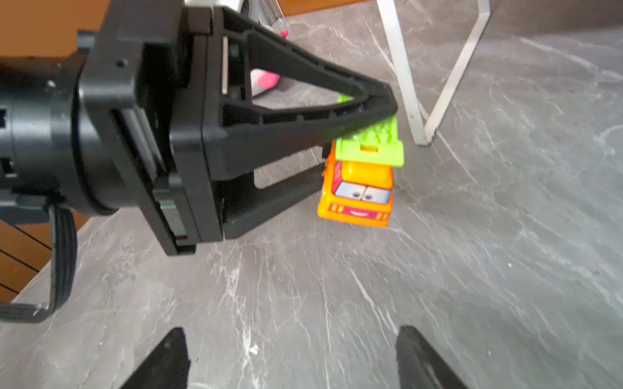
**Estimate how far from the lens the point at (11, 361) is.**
About 364 millimeters from the camera.

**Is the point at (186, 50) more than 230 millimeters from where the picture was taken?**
No

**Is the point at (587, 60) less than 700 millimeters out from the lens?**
Yes

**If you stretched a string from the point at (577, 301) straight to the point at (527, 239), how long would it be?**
My estimate is 40 millimeters.

